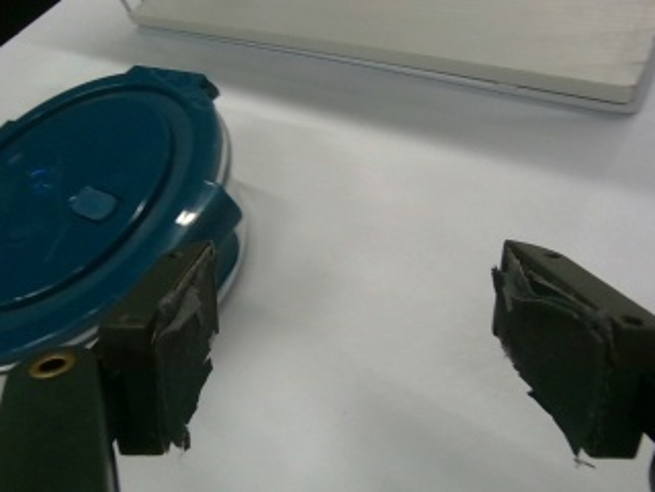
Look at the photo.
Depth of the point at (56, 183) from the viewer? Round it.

Maybe 18 cm.

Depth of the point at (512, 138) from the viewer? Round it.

Maybe 22 cm.

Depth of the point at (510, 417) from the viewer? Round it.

Maybe 16 cm.

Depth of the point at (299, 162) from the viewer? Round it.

Maybe 25 cm.

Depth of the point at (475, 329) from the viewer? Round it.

Maybe 18 cm.

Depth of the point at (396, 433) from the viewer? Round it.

Maybe 16 cm.

